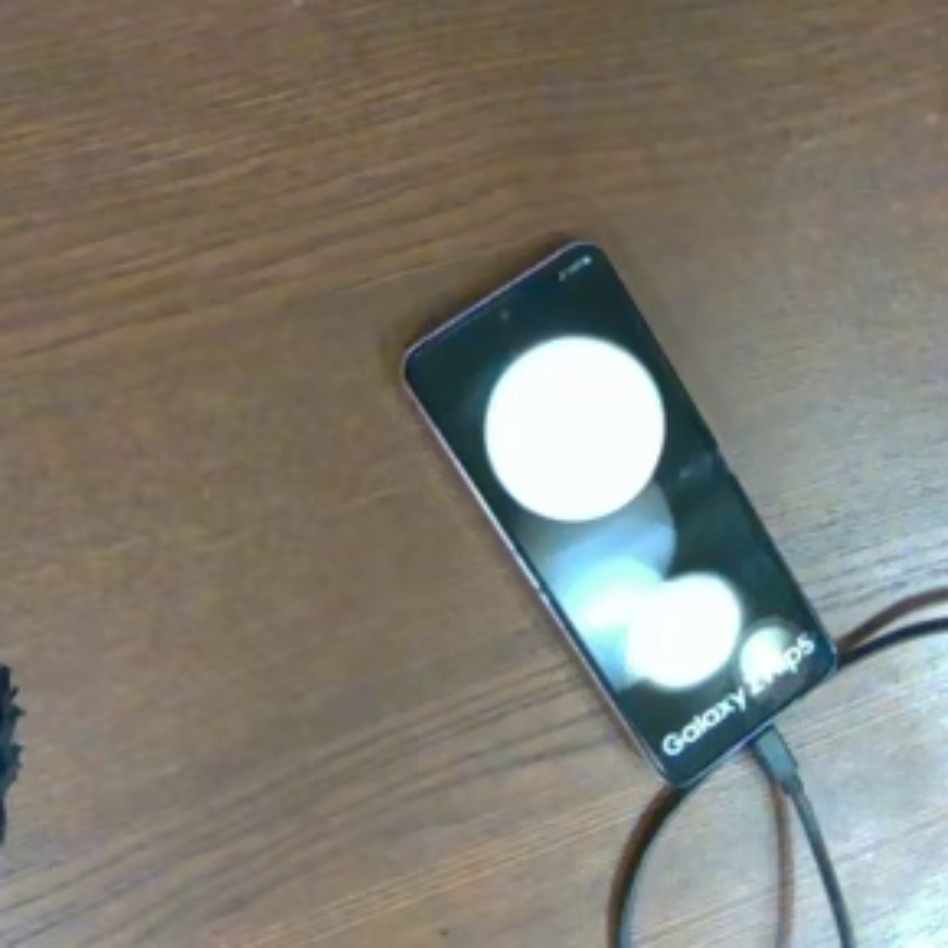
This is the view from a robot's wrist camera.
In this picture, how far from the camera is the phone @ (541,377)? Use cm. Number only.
31.5

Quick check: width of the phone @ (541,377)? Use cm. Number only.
7.0

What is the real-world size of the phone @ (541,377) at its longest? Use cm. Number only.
16.2

